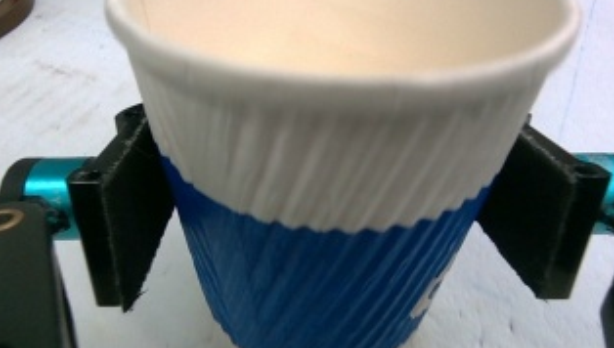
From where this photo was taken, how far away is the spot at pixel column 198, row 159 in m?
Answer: Approx. 0.061 metres.
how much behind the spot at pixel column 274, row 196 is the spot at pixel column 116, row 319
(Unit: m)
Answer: Approx. 0.072 metres.
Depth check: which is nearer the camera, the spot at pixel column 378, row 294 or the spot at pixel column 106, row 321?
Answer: The spot at pixel column 378, row 294.
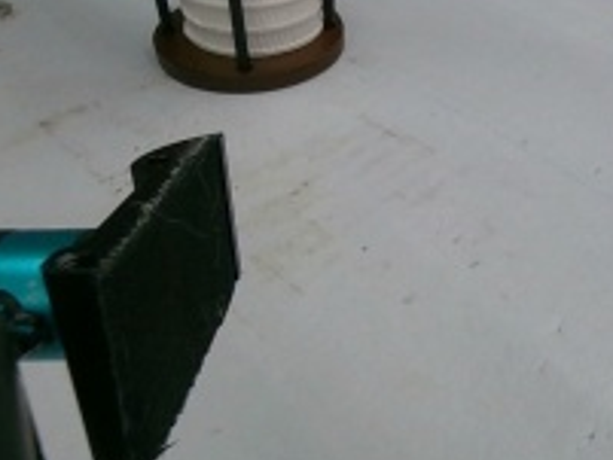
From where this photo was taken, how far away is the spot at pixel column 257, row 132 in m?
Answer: Approx. 0.330 metres.
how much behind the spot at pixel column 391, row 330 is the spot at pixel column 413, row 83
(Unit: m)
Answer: Approx. 0.119 metres.
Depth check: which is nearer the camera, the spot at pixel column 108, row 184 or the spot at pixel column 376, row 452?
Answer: The spot at pixel column 376, row 452.
